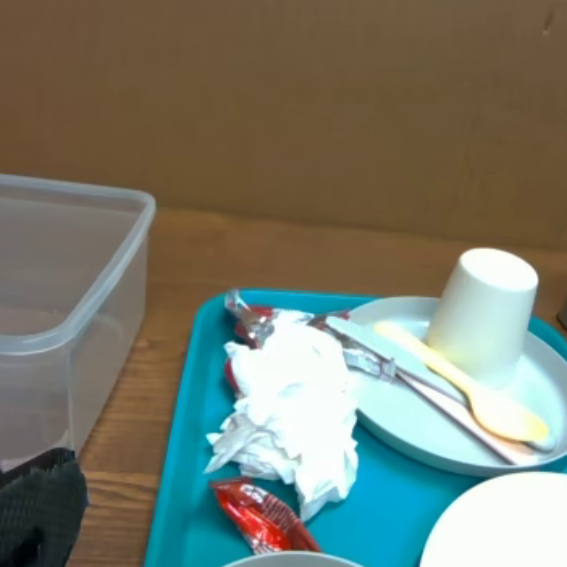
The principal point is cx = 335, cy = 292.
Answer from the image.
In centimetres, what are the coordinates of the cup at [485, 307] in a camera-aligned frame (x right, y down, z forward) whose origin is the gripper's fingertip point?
10.6, -2.3, 26.9
